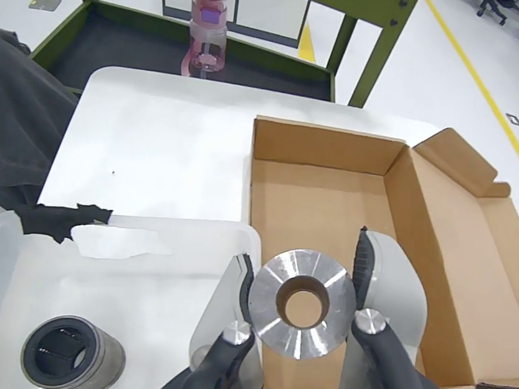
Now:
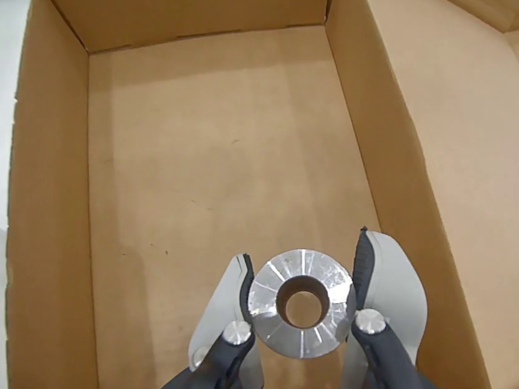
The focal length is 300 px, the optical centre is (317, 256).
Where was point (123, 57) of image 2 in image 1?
[272, 166]
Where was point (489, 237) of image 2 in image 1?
[470, 303]
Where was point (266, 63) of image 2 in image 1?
[351, 190]
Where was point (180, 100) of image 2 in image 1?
[304, 199]
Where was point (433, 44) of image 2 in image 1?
[445, 204]
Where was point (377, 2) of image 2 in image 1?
[422, 179]
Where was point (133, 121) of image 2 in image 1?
[277, 204]
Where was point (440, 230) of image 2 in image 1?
[449, 294]
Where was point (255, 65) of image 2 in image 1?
[345, 189]
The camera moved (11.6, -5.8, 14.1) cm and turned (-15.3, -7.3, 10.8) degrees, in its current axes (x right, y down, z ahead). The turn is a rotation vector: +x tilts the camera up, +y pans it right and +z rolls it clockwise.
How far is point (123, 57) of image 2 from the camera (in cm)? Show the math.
Same point in image 1: (272, 166)
Lens distortion: too large to triangulate
Depth by eye ≈ 23.7 cm
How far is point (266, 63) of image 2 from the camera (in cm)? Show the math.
Same point in image 1: (351, 190)
Lens distortion: small
Corrected for the turn = (351, 190) rotated by (15.3, 7.3, -10.8) degrees = (373, 86)
Parallax in x = 373 − 266 = 107 px
Pixels from centre = 373 − 317 = 56 px
Depth = (focal length × move right − pixels from centre × move ahead) ÷ parallax = (300 × 11.6 − 56 × 14.1) ÷ 107 = (3480 − 789.6) ÷ 107 = 2690.4 ÷ 107 = 25.1 cm
